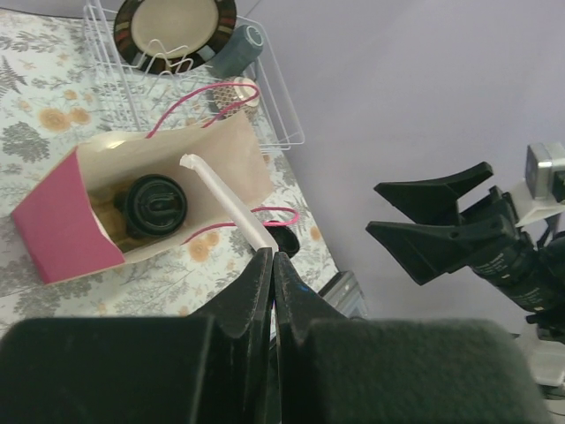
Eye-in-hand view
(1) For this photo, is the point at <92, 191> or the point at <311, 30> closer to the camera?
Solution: Closer: the point at <92, 191>
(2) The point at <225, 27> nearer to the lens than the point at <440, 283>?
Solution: yes
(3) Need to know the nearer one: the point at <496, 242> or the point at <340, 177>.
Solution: The point at <496, 242> is in front.
